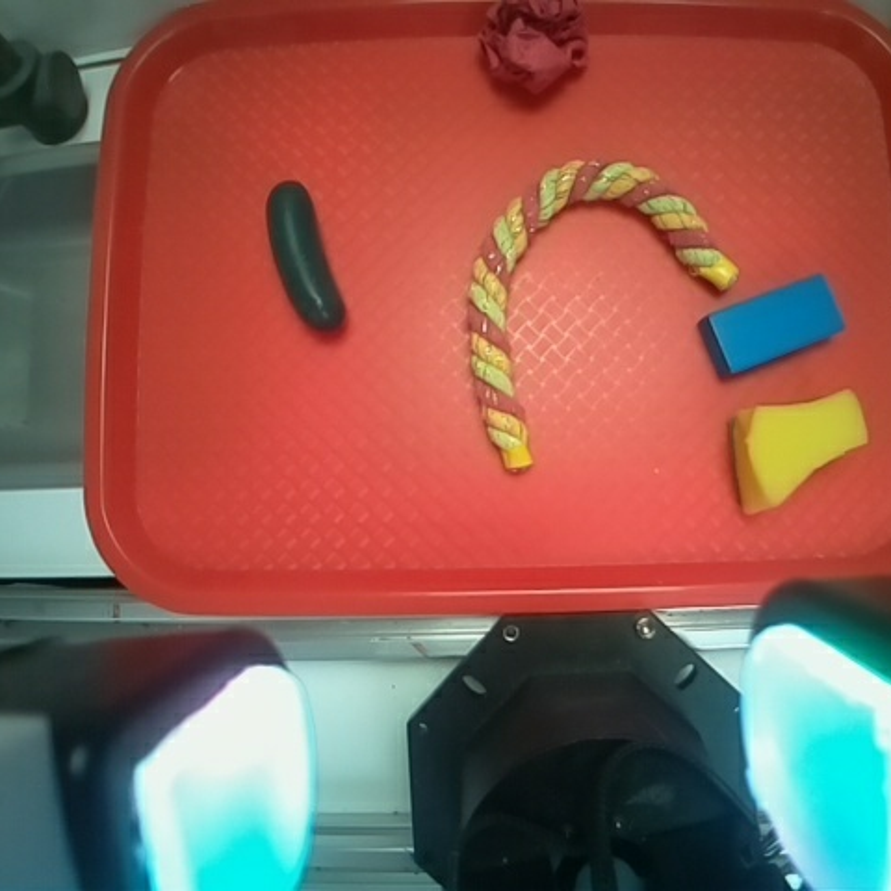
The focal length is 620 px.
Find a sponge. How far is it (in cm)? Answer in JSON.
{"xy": [786, 444], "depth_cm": 26.3}
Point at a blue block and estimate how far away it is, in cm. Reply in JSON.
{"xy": [756, 333], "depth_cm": 27.8}
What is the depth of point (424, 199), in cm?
29.1
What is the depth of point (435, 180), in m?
0.292
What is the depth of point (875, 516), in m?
0.286
